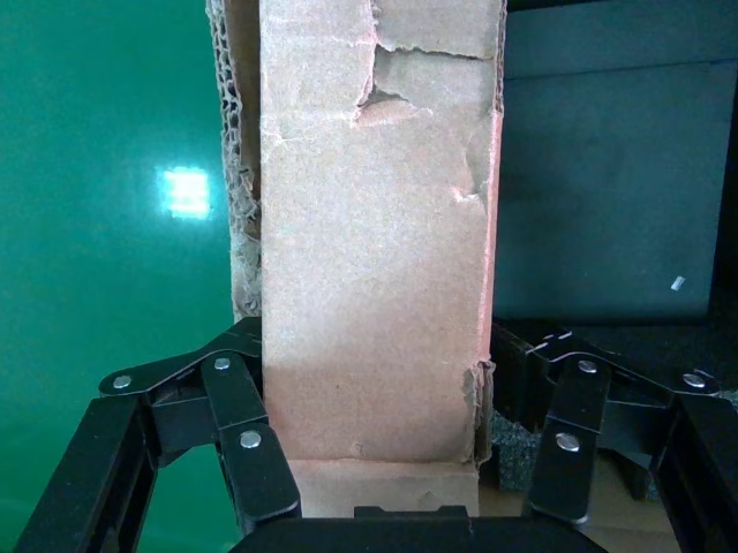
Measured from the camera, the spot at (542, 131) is 35.6 centimetres away.
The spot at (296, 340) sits 12.1 centimetres from the camera.
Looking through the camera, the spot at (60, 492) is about 8.2 centimetres away.
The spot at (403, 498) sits 12.5 centimetres from the camera.
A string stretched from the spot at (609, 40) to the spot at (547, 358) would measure 28.6 centimetres.
